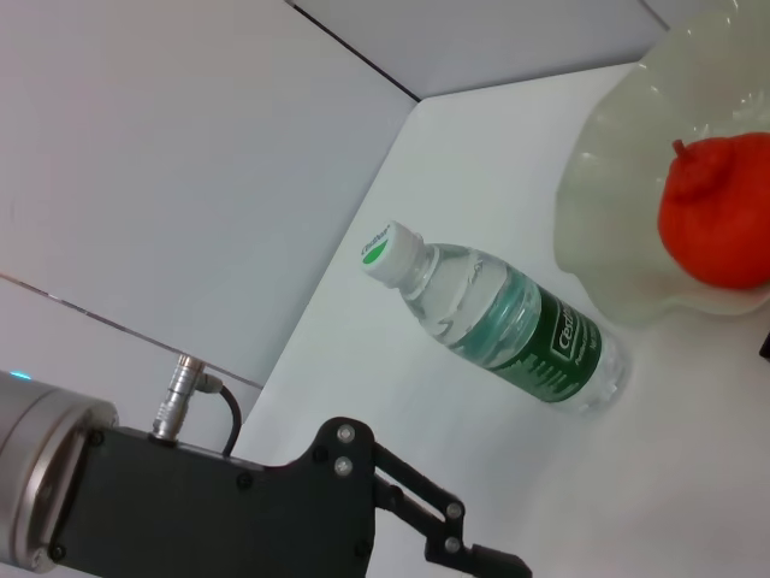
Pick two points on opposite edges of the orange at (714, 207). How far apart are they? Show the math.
Real size ≈ 7.6 cm
Endpoints: (714, 139), (714, 285)
Size in pixels = 285 − 139 = 146 px
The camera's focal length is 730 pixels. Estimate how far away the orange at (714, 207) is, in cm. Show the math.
Depth = focal length × real size / size in pixels = 730 × 7.6 / 146 = 38.0 cm
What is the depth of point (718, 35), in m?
0.45
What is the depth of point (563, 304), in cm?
42.9
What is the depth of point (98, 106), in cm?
74.1
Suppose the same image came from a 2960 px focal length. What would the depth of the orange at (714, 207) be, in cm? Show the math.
Depth = focal length × real size / size in pixels = 2960 × 7.6 / 146 = 154.1 cm
